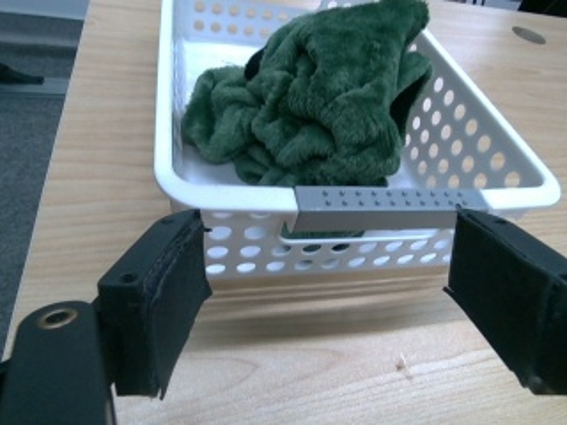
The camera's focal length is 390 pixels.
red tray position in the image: No red tray visible
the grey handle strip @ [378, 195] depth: 6 in
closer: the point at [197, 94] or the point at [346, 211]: The point at [346, 211]
